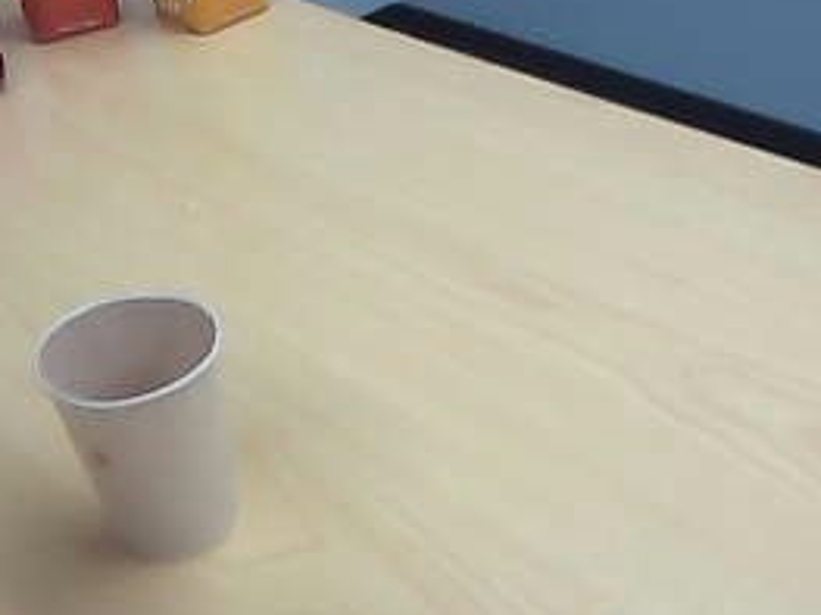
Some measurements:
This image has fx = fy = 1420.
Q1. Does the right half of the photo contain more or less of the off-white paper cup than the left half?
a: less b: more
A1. a

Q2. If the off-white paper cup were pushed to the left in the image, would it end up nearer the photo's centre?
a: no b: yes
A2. a

